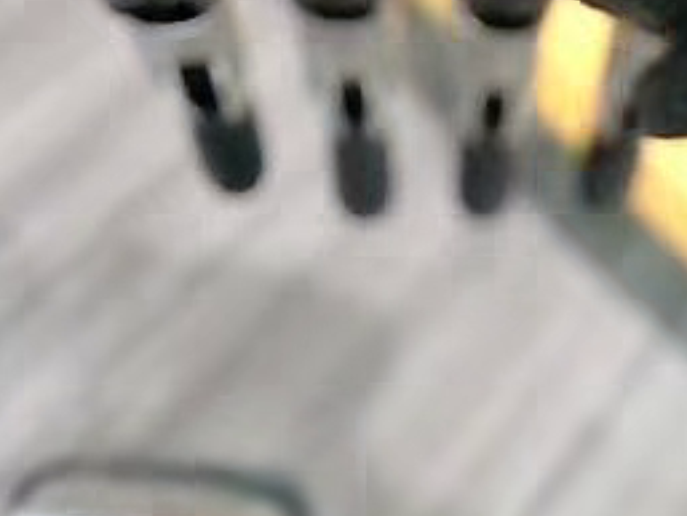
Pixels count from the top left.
Range to the spot at [225, 364]?
[A] 22.8 inches
[B] 37.0 inches
=> A
What's the distance from my viewpoint to the spot at [581, 445]?
[A] 107.3 inches
[B] 51.2 inches
[C] 24.4 inches
[D] 224.9 inches
=> C
What's the z-distance of the spot at [330, 469] from the camera?
[A] 22.5 inches
[B] 5.6 inches
[C] 11.2 inches
=> A
Determine whether the spot at [306, 474] is positioned at a distance of less than 36 inches from the camera.
[A] No
[B] Yes
=> B
Quick one: depth of the spot at [223, 482]?
[A] 21.7 inches
[B] 30.4 inches
=> A
What's the straight distance from the spot at [581, 445] over to the spot at [330, 469]?
[A] 8.1 inches
[B] 22.4 inches
[C] 13.5 inches
=> A
the spot at [4, 225] or the spot at [375, 57] nearer to camera
[A] the spot at [375, 57]
[B] the spot at [4, 225]
=> A
